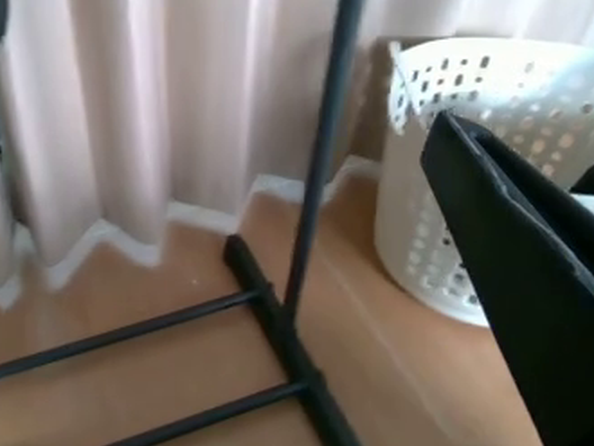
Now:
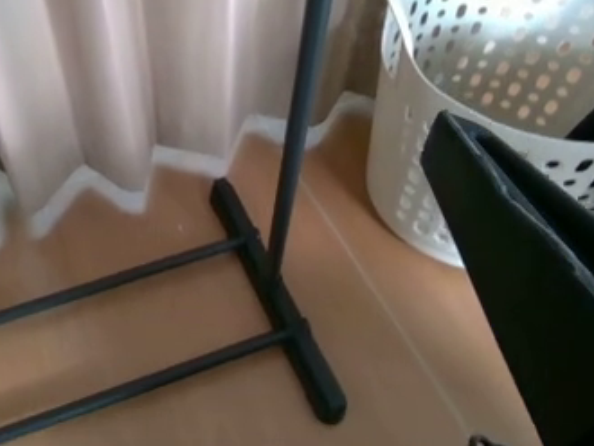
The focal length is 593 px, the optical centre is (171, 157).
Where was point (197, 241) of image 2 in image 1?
[211, 294]
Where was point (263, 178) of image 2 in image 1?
[274, 235]
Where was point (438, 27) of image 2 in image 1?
[438, 95]
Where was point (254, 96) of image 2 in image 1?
[265, 157]
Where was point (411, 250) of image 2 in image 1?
[422, 308]
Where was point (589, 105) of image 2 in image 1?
[583, 166]
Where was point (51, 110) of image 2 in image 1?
[75, 164]
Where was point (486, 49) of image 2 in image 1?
[484, 115]
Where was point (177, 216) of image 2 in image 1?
[191, 270]
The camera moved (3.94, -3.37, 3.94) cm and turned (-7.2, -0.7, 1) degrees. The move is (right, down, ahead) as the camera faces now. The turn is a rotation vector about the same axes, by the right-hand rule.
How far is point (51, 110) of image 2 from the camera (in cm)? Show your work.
Same point in image 1: (75, 164)
Lens distortion: small
With the camera's turn undone = (75, 164) rotated by (7.2, 0.7, -1) degrees = (81, 91)
Parallax in x = 81 - 51 = 30 px
Pixels from centre = 81 - 171 = -90 px
Depth = (focal length · move right - pixels from centre · move ahead) / parallax = (593 · 3.94 - (-90) · 3.94) / 30 = (2336.42 - (-354.6)) / 30 = 2691.02 / 30 = 89.7 cm
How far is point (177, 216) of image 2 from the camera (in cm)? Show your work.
Same point in image 1: (191, 270)
Lens distortion: small
With the camera's turn undone = (191, 270) rotated by (7.2, 0.7, -1) degrees = (199, 194)
Parallax in x = 199 - 177 = 22 px
Pixels from centre = 199 - 171 = 28 px
Depth = (focal length · move right - pixels from centre · move ahead) / parallax = (593 · 3.94 - 28 · 3.94) / 22 = (2336.42 - 110.32) / 22 = 2226.1 / 22 = 101.2 cm
